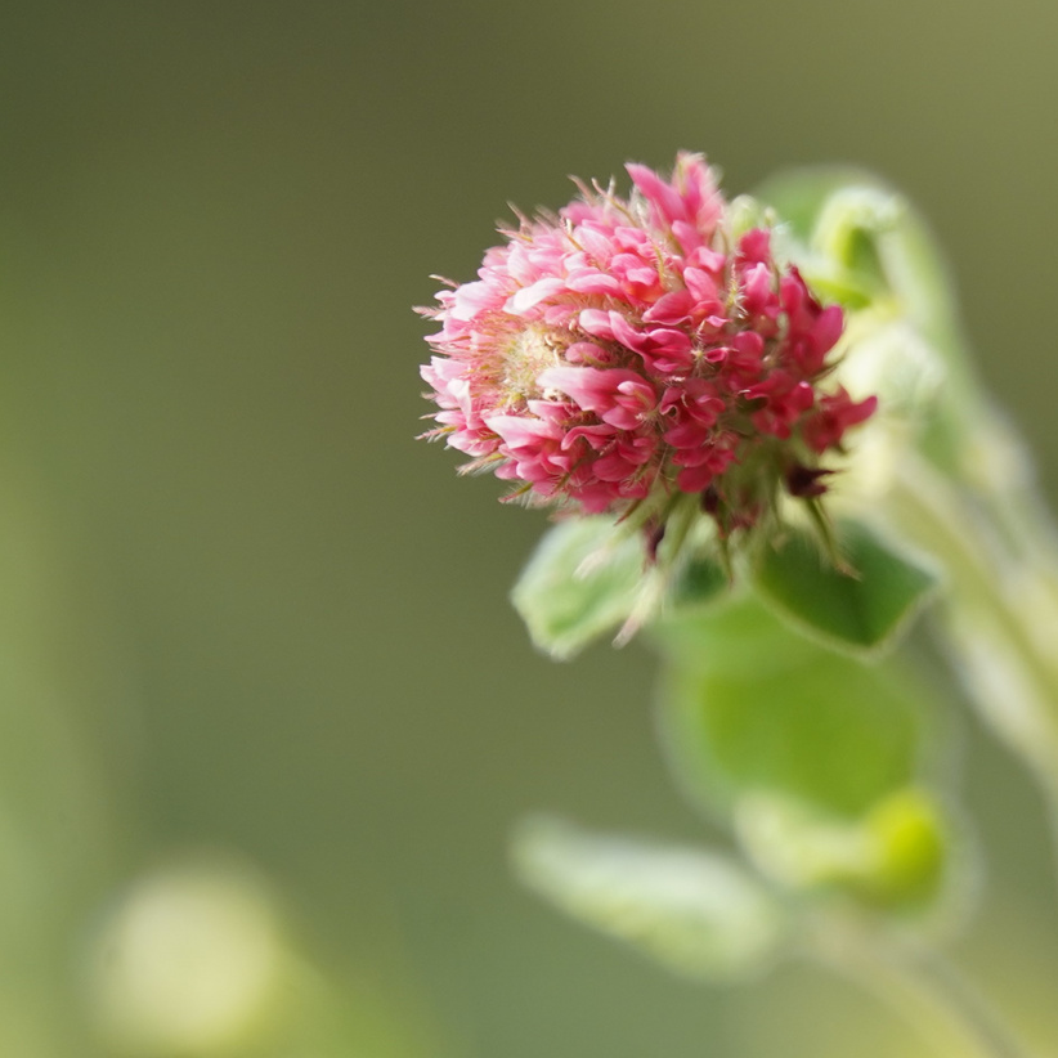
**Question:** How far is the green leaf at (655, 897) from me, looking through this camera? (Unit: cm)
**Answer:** 11.8 cm.

